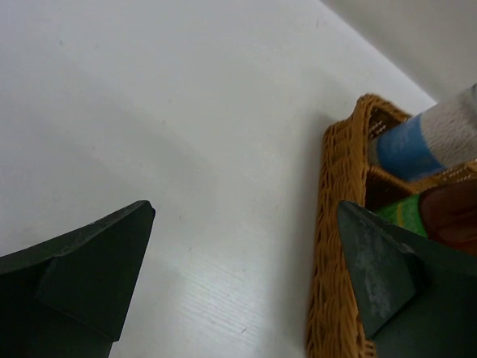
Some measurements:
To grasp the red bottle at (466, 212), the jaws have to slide right.
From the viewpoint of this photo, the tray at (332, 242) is 27.8 cm away.
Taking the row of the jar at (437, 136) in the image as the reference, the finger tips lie below it.
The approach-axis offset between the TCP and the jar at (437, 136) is 11.5 cm.
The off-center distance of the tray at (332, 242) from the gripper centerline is 7.5 cm to the right.
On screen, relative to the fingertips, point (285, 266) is lower.
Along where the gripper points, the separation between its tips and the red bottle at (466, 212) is 3.9 cm.
